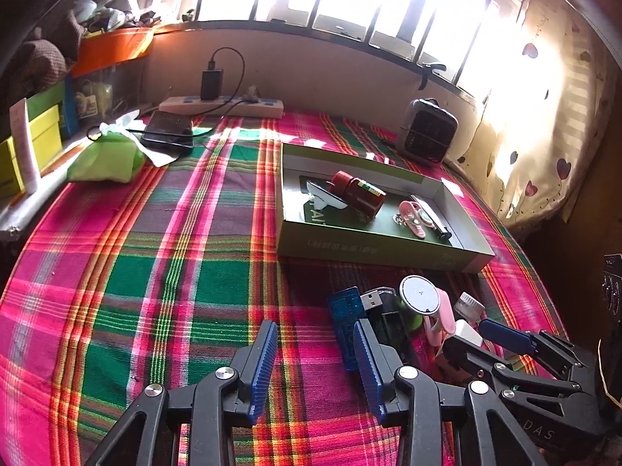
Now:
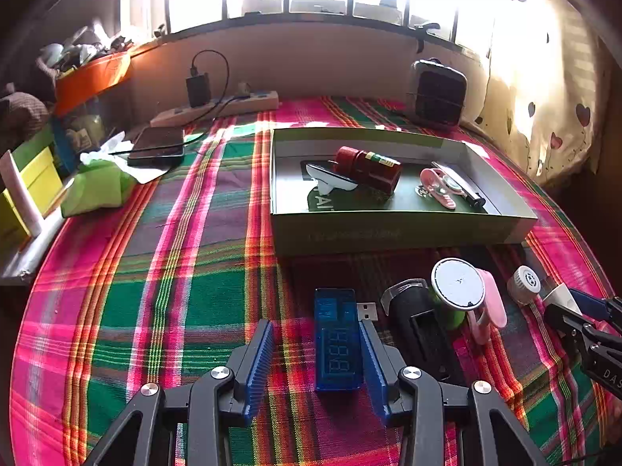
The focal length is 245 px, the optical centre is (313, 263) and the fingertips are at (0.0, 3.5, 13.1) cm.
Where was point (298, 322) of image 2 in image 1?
[292, 309]
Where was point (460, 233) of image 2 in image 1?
[426, 259]
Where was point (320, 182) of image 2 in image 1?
[317, 198]
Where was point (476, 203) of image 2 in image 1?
[443, 236]
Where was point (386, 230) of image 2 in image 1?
[367, 247]
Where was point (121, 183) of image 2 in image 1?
[133, 161]
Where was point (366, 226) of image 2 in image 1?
[352, 242]
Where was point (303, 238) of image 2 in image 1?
[303, 243]
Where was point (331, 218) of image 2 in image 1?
[326, 231]
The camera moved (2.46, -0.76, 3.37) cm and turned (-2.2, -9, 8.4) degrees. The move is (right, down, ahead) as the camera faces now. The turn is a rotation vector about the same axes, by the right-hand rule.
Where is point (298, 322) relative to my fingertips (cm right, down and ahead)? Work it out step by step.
Same point in image 1: (292, 309)
Lens distortion: small
With the camera's turn undone = (292, 309) rotated by (2.2, 9, -8.4) degrees = (337, 299)
Disparity in x = 337 − 298 = 39 px
Pixels from centre = 337 − 313 = 24 px
Depth = (focal length × move right − pixels from centre × move ahead) ÷ disparity = (245 × 2.46 − 24 × 3.37) ÷ 39 = (602.7 − 80.88) ÷ 39 = 521.82 ÷ 39 = 13.4 cm
Right of the camera = (x − centre x) × depth ÷ focal length = (298 − 313) × 13.4 ÷ 245 = -0.8 cm
Down from the camera = (y − centre y) × depth ÷ focal length = (322 − 263) × 13.4 ÷ 245 = 3.2 cm
From the fingertips = (right, down, depth) − fingertips = (-0.8, 3.2, 13.4) − (0.0, 3.5, 13.1) = (-0.8, -0.3, 0.3) cm
Between the fingers? yes
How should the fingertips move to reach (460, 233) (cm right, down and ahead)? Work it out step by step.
Same point in image 1: (426, 259)
Lens distortion: too large to triangulate
Depth by eye ≈ 16.0 cm
Right of the camera ≈ 11.1 cm
Down from the camera ≈ -2.3 cm
From the fingertips = (right, down, depth) − fingertips = (11.1, -2.3, 16.0) − (0.0, 3.5, 13.1) = (11.1, -5.8, 2.9) cm
Between the fingers? no
